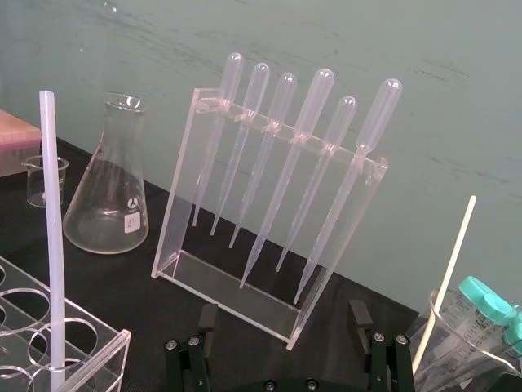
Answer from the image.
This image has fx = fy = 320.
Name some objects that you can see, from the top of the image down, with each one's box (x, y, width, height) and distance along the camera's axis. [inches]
clear plastic pipette: [192, 53, 52, 173], 9.6 in
clear plastic pipette: [210, 63, 60, 172], 9.4 in
clear acrylic pipette rack: [152, 68, 235, 282], 10.9 in
clear plastic pipette: [240, 69, 94, 218], 8.6 in
clear plastic pipette: [229, 74, 68, 173], 9.1 in
clear plastic pipette: [294, 79, 108, 225], 8.6 in
white plastic rod: [39, 91, 26, 301], 6.7 in
glass Erlenmeyer flask: [63, 92, 85, 162], 12.2 in
clear plastic pipette: [276, 96, 80, 176], 8.9 in
small glass beaker: [22, 155, 47, 52], 13.9 in
small glass beaker: [406, 290, 116, 102], 9.8 in

